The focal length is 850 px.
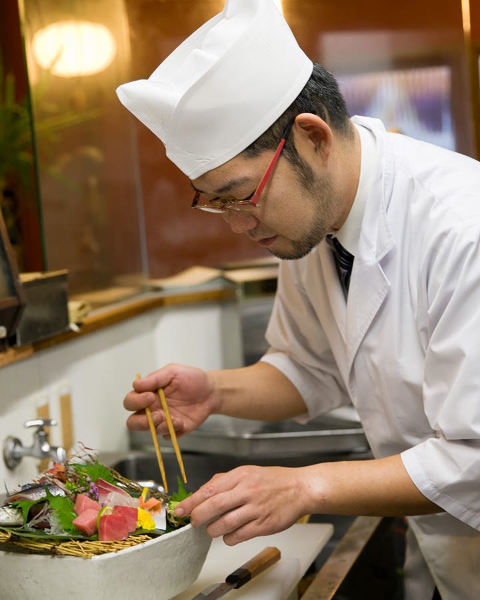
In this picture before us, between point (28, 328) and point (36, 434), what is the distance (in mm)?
222

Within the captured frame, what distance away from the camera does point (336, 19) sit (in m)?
2.64

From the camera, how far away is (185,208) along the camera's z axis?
9.11 feet

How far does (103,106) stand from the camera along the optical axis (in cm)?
254

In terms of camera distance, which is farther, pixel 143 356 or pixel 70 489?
pixel 143 356

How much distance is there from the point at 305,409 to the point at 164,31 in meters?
1.37

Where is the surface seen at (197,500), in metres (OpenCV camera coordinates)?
(-0.06, 0.30, 1.27)

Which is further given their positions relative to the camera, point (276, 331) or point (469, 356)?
point (276, 331)

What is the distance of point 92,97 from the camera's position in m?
2.46

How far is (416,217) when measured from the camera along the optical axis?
4.87 feet

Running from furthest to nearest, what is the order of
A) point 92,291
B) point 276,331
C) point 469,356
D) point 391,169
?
1. point 92,291
2. point 276,331
3. point 391,169
4. point 469,356

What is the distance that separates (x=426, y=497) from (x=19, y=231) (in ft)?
5.74

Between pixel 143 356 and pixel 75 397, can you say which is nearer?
pixel 75 397

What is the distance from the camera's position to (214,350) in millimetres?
2811

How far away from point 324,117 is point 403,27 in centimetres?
137

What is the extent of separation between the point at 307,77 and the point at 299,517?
0.72 m

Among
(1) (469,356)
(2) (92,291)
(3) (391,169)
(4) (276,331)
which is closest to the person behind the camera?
(1) (469,356)

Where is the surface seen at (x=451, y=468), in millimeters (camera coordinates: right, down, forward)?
(332, 264, 1342)

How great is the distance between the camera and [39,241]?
9.09 feet

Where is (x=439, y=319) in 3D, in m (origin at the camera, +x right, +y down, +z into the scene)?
(0.33, 0.03, 1.41)

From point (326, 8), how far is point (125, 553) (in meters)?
1.95

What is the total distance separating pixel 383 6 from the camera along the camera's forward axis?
264 centimetres

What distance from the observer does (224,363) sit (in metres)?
2.80
